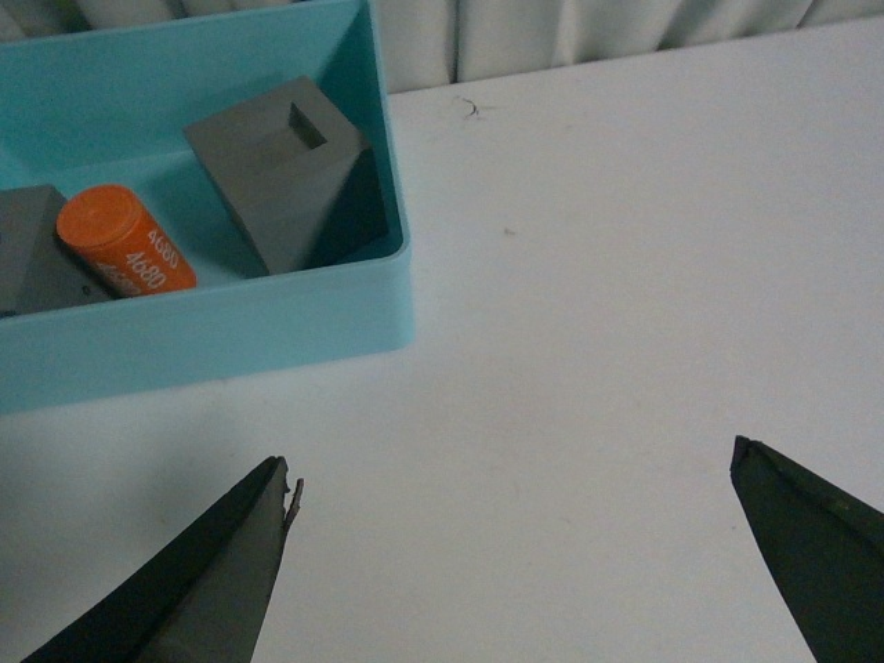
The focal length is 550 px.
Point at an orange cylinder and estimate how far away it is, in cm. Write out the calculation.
Location: (105, 224)
Edge pixels: (95, 271), (156, 224)
Size in pixels = √((156 - 95)² + (271 - 224)²) = 77 px
True size ≈ 4.4 cm
Depth = focal length × true size / size in pixels = 550 × 4.4 / 77 = 31.4 cm
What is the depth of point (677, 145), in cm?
44.3
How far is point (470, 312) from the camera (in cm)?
37.2
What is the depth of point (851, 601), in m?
0.07
